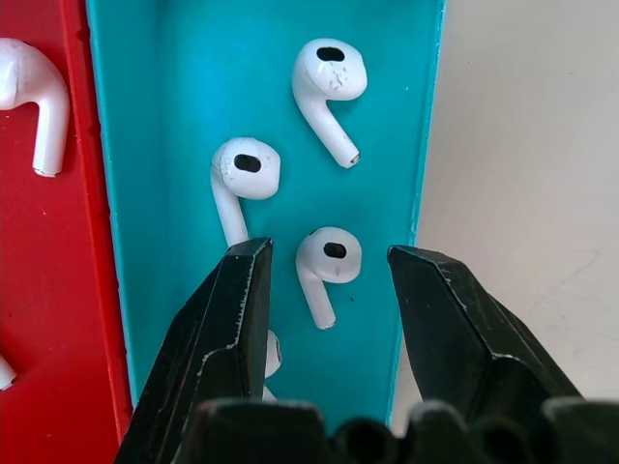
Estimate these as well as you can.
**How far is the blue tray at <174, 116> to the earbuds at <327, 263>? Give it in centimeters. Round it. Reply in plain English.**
Roughly 6 cm in a straight line.

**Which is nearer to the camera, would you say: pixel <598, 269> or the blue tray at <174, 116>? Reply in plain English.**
That's the blue tray at <174, 116>.

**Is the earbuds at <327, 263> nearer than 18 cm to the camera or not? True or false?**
true

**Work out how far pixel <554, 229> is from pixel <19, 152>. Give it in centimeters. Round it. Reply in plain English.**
Around 15 cm.

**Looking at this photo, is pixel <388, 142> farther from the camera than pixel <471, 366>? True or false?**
true

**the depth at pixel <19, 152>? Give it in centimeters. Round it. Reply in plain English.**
It's roughly 10 cm from the lens.

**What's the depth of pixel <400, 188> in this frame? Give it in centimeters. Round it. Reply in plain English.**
11 cm or so.

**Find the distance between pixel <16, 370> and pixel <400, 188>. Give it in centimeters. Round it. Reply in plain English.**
Estimated: 13 cm.

